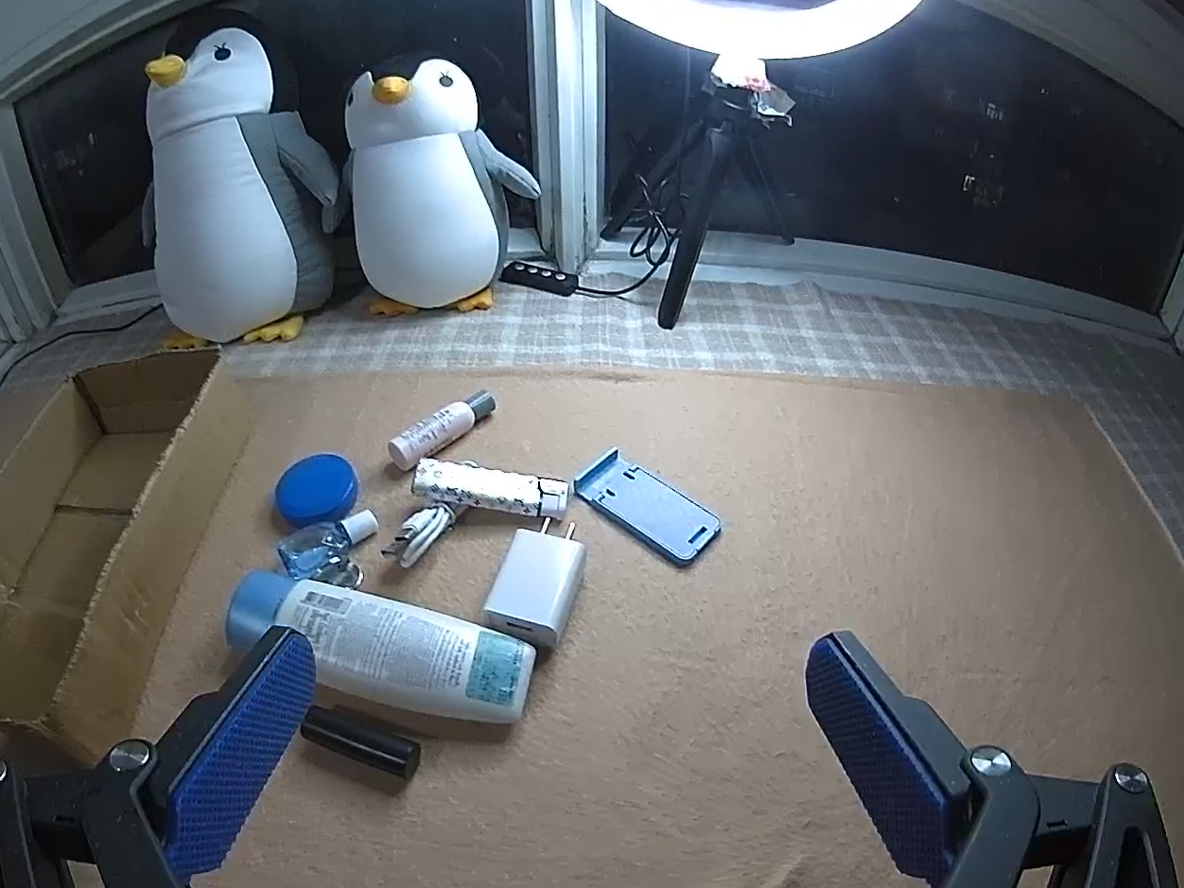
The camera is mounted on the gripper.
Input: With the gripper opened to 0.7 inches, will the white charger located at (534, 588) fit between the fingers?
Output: no
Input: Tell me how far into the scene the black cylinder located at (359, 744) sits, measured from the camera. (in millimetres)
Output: about 208 millimetres
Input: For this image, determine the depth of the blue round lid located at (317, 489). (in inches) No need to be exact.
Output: about 12 inches
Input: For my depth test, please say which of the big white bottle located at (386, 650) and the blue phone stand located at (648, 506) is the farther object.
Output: the blue phone stand
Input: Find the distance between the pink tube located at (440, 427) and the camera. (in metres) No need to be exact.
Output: about 0.34 metres
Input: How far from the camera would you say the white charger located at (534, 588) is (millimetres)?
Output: about 253 millimetres
